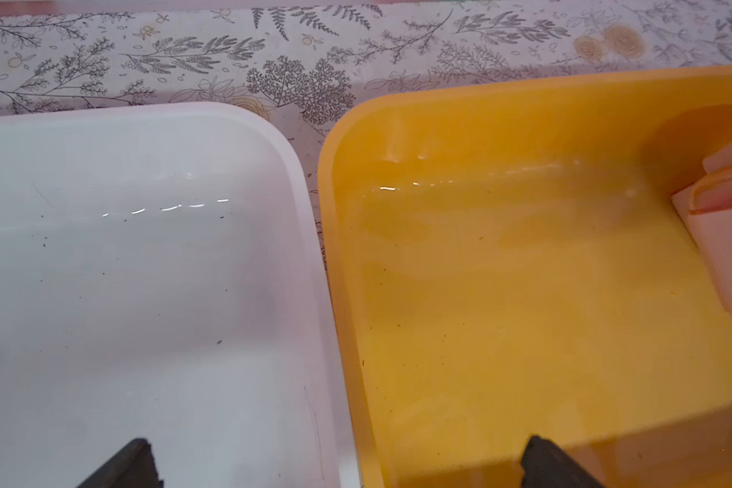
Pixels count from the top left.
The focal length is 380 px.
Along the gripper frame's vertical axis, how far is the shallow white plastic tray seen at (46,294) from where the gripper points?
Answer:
Down: 1.7 in
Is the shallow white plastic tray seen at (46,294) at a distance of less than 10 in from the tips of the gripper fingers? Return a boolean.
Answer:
True
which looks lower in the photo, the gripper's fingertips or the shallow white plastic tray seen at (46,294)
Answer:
The gripper's fingertips
